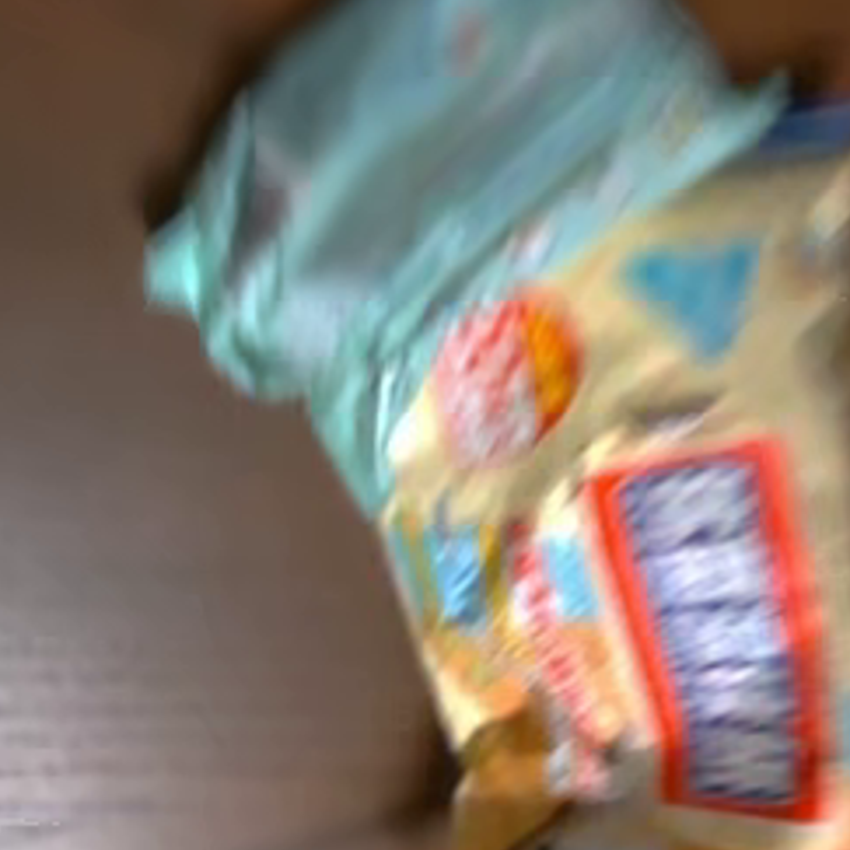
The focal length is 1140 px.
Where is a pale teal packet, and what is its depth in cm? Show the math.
Location: (498, 103)
Endpoints: (317, 23), (554, 265)
Span in pixels = sqrt((554 - 317)^2 + (265 - 23)^2) = 339 px
Actual span ≈ 6.4 cm
Distance from the camera = focal length * actual span / span in pixels = 1140 * 6.4 / 339 = 21.5 cm
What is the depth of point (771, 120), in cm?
26.0
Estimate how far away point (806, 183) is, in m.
0.252
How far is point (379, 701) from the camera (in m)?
0.298
